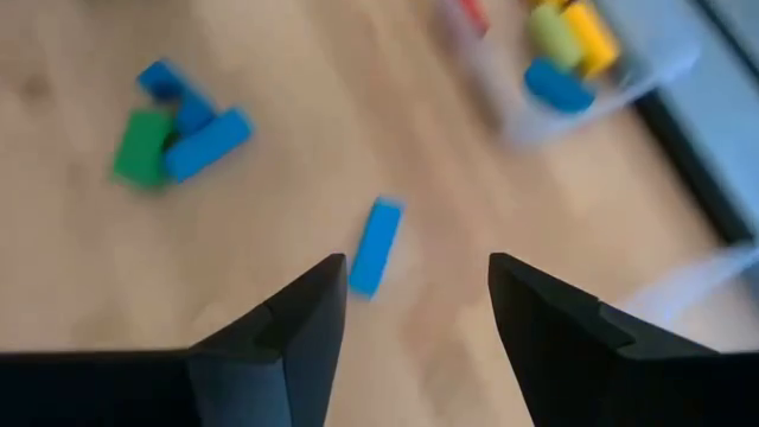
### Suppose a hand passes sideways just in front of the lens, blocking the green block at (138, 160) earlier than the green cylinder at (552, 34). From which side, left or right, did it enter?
Left

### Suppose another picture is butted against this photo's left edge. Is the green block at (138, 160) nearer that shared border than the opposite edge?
Yes

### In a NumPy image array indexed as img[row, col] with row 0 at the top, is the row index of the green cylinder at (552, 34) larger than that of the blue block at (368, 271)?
No

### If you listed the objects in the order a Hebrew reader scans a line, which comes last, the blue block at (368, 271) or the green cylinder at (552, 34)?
The blue block

